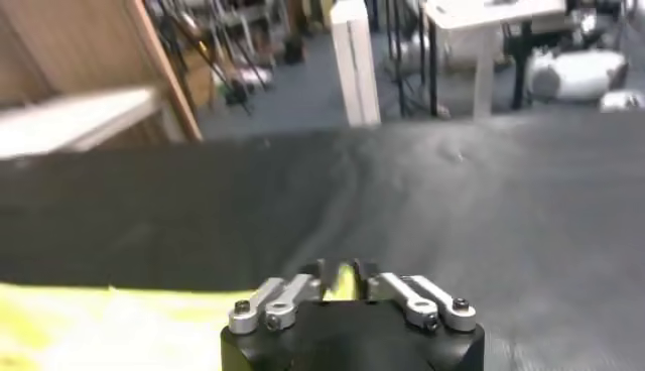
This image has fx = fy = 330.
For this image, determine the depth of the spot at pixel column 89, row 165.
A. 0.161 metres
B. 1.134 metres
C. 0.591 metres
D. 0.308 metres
C.
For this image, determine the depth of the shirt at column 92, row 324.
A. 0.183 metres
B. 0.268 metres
B.
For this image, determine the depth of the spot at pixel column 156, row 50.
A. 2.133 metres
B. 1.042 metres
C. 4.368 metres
B.
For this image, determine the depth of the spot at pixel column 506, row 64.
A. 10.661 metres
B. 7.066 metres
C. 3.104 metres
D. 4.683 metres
C.
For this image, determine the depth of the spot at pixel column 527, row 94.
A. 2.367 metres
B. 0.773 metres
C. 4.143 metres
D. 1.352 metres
A.
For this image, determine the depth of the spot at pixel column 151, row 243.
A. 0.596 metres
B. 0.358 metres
B.
